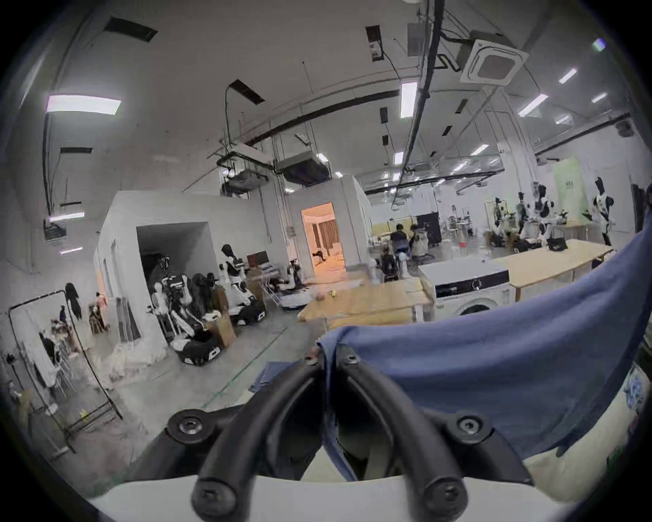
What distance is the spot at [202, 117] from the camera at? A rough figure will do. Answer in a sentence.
The spot at [202, 117] appears at a camera distance of 3.46 meters.

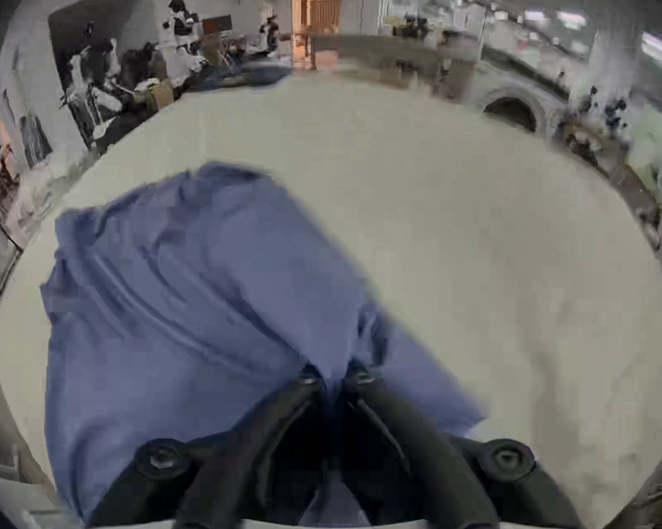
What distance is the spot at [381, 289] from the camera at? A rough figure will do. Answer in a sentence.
The spot at [381, 289] appears at a camera distance of 0.20 meters.

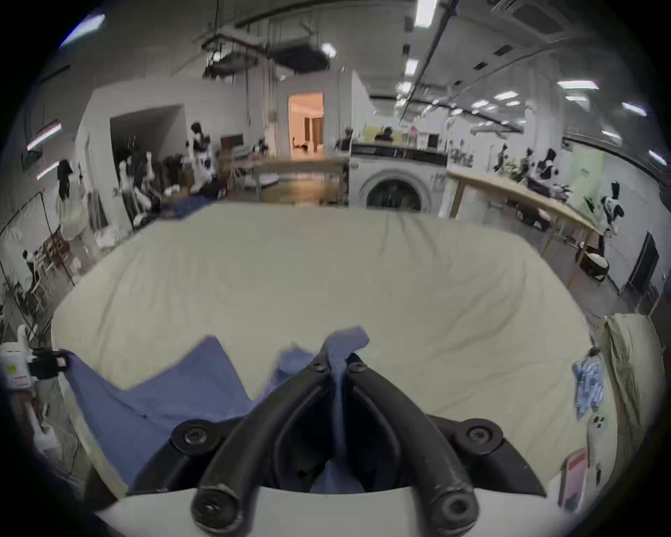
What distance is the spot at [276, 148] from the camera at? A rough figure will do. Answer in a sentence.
The spot at [276, 148] appears at a camera distance of 5.40 meters.

